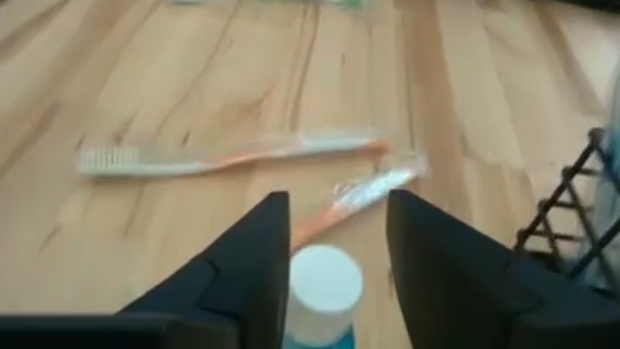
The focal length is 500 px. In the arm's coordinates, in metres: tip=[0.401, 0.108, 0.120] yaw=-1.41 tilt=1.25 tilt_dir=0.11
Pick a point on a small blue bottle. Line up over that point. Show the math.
Small blue bottle: at (323, 303)
Where the gripper would land: (311, 321)
Gap right in the image ≈ 0.003 m
Gap up in the image ≈ 0.005 m
Image right, in the arm's axes = (cos(yaw), sin(yaw)) = (cos(-1.41), sin(-1.41)) = (0.160, -0.987)
Image up, in the arm's axes = (-sin(yaw), cos(yaw)) = (0.987, 0.160)
Move = gap right × image right + gap up × image up = 0.003 × (0.160, -0.987) + 0.005 × (0.987, 0.160) = (0.005, -0.002) m
New position = tip + move = (0.401, 0.108) + (0.005, -0.002) = (0.406, 0.106) m
Distance to move = √(0.005² + (-0.002)²) = 0.005 m
Lined up before the move (within 0.02 m)? 0.005 < 0.02, so yes
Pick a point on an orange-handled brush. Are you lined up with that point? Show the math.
Orange-handled brush: at (225, 157)
Where the gripper would land: (311, 321)
Gap right in the image ≈ -0.036 m
Gap up in the image ≈ 0.145 m
Image right, in the arm's axes = (cos(yaw), sin(yaw)) = (cos(-1.41), sin(-1.41)) = (0.160, -0.987)
Image up, in the arm's axes = (-sin(yaw), cos(yaw)) = (0.987, 0.160)
Move = gap right × image right + gap up × image up = -0.036 × (0.160, -0.987) + 0.145 × (0.987, 0.160) = (0.137, 0.059) m
New position = tip + move = (0.401, 0.108) + (0.137, 0.059) = (0.538, 0.167) m
Distance to move = √(0.137² + 0.059²) = 0.149 m
Lined up (within 0.02 m)? 0.149 ≥ 0.02, so no
